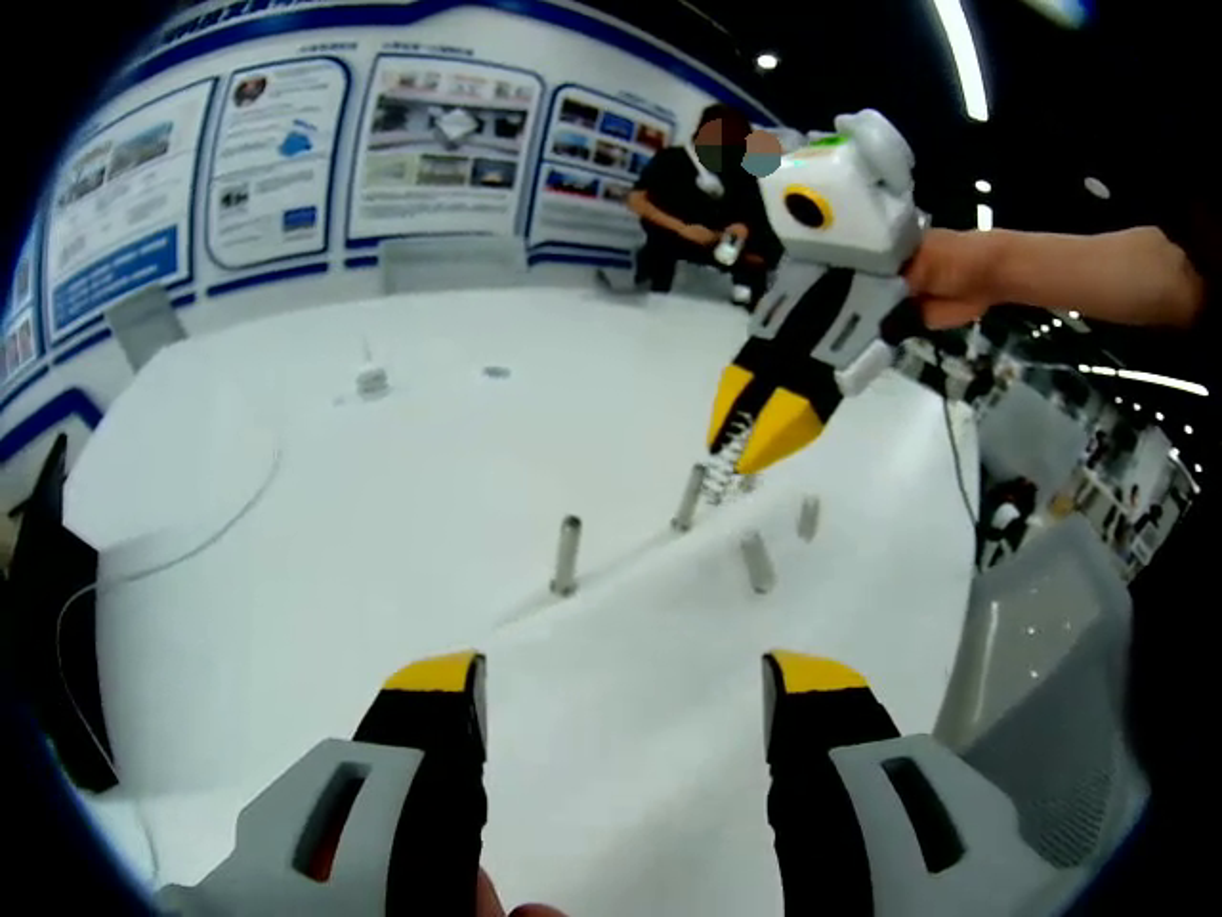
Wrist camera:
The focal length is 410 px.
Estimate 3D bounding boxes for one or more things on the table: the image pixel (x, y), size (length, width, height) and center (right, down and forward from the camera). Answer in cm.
- metal cylinder: [564, 583]; [1.5, 1.0, 5.8]; [-2.6, 6.0, 23.1] cm

